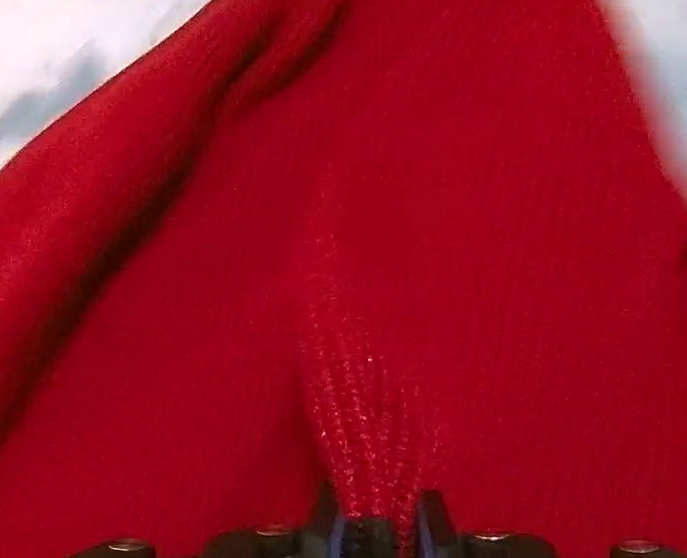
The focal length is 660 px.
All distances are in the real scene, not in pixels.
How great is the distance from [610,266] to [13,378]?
0.795 feet

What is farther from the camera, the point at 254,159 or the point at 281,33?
the point at 281,33

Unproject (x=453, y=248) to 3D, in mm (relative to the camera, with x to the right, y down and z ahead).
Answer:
(44, -13, 270)

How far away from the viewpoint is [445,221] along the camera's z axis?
0.915 feet

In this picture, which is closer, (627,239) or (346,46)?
(627,239)

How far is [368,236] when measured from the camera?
0.276m

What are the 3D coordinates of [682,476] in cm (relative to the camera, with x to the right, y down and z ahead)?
(12.3, 7.0, 21.5)

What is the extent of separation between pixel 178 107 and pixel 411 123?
112mm

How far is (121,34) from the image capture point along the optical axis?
0.439 m

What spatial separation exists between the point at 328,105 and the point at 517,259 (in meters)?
0.131

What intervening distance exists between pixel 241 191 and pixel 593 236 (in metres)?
0.157

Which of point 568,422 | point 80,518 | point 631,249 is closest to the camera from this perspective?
point 80,518

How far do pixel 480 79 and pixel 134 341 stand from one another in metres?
0.209

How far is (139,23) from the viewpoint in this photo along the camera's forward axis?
445 millimetres

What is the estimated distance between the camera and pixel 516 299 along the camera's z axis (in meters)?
0.253

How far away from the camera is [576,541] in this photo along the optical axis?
18.3 centimetres

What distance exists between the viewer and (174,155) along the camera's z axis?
0.998 ft

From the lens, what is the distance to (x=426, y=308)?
0.254 m

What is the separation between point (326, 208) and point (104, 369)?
114 mm

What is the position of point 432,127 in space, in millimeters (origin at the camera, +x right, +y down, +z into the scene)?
(41, -72, 311)

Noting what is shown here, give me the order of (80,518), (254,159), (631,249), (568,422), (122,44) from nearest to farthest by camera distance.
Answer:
1. (80,518)
2. (568,422)
3. (631,249)
4. (254,159)
5. (122,44)

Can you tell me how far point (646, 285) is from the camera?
255 millimetres

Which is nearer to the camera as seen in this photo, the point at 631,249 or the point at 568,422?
the point at 568,422
